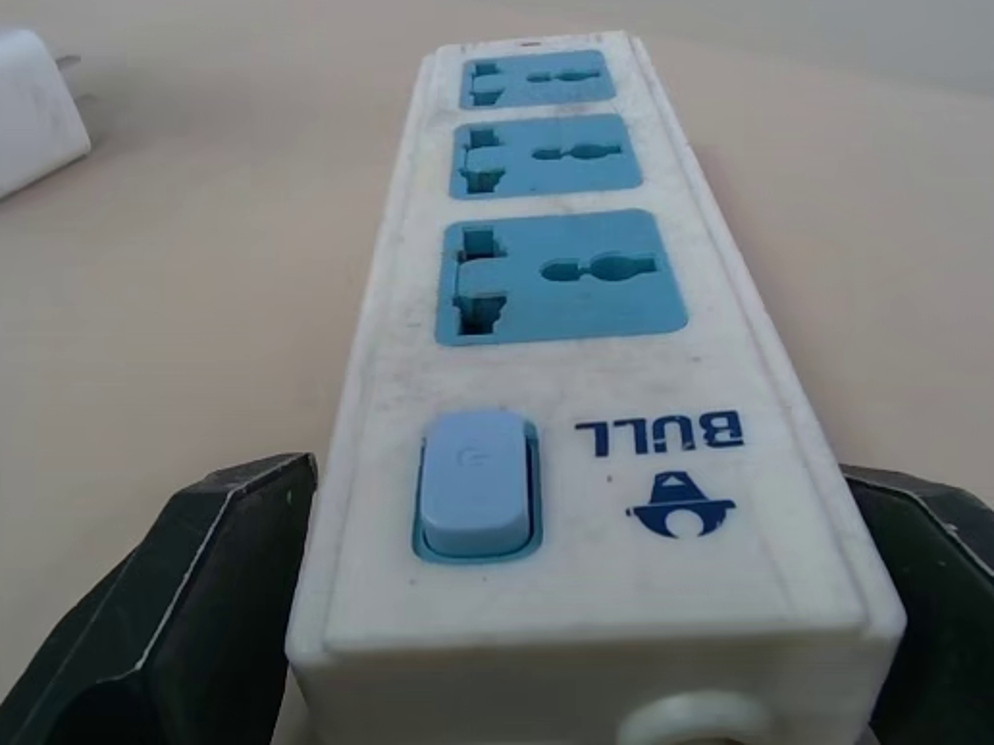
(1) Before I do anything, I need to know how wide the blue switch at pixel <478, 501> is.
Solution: About 0.011 m
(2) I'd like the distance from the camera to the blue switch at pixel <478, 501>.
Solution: About 0.072 m
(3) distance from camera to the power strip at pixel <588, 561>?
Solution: About 0.070 m
